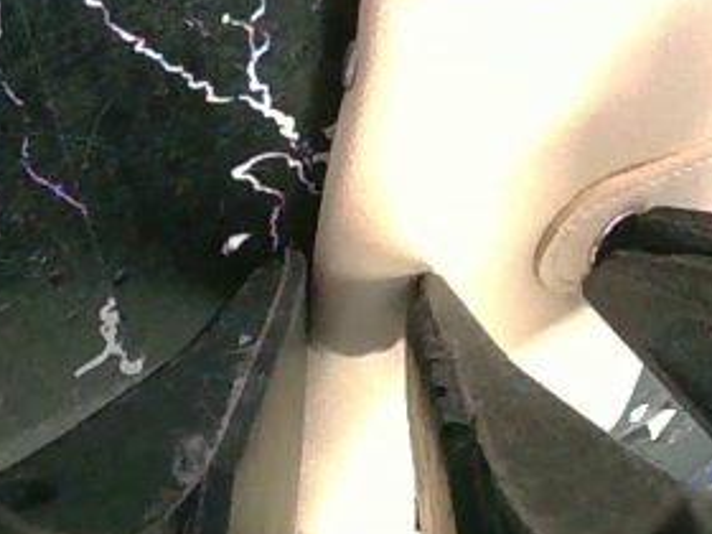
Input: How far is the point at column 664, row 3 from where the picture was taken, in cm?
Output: 13.7 cm
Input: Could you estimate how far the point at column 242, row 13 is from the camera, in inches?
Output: 4.5 in
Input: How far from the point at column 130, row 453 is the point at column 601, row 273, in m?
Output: 0.094 m
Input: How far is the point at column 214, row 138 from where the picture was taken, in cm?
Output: 12.6 cm
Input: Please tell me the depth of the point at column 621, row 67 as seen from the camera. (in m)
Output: 0.141 m
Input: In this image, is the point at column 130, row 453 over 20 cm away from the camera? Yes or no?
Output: no
